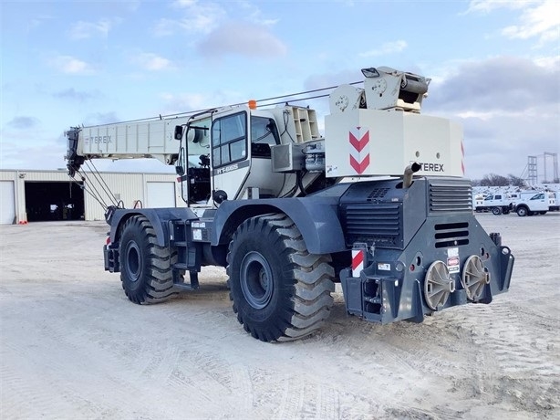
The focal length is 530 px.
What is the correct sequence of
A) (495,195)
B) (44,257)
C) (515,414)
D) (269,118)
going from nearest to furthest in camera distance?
(515,414) → (269,118) → (44,257) → (495,195)

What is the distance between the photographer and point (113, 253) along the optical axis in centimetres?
970

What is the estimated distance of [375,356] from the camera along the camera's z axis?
5.64 meters

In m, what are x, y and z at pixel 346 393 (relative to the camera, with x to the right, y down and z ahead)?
(0.58, 1.62, 4.62)

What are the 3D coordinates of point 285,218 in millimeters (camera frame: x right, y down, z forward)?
(59, 101, 6145)

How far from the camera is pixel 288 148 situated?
708 centimetres

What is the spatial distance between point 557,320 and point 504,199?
1409 inches

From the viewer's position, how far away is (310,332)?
5.99 m

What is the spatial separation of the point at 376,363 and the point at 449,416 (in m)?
1.30

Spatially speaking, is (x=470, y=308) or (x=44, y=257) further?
(x=44, y=257)

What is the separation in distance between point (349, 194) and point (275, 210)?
95cm

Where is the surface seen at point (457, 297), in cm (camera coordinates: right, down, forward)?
(193, 95, 572)

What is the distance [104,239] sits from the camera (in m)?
24.6

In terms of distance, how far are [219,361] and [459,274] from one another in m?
2.81

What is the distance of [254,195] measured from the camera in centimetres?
741

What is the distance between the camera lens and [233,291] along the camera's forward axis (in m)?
6.62

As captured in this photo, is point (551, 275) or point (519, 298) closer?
point (519, 298)

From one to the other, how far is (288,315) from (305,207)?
1.19m

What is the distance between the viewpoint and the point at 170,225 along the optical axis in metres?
8.37

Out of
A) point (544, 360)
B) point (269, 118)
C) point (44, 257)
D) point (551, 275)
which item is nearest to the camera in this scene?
point (544, 360)

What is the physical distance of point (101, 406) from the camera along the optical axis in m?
4.45

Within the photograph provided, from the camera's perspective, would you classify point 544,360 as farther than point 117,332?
No

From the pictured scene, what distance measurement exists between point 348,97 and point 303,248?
1.95 metres
